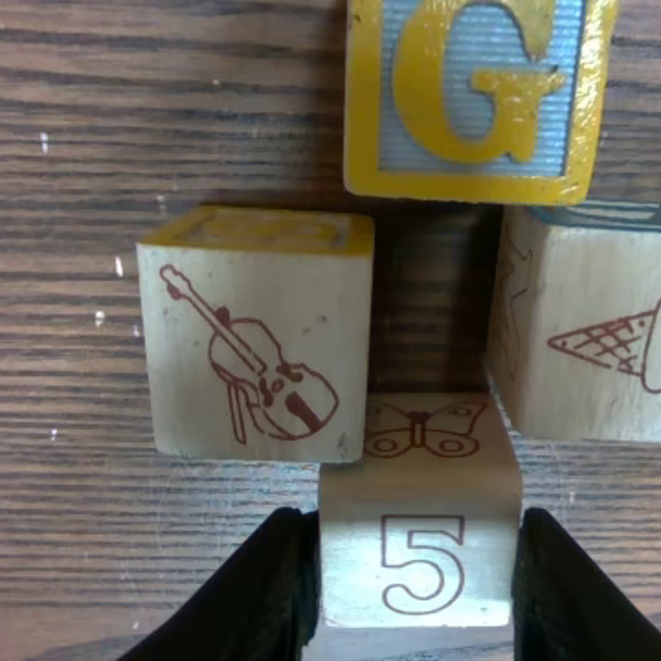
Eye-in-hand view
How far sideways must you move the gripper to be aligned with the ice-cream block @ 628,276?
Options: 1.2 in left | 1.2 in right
1.2 in right
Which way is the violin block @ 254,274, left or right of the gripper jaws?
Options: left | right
left
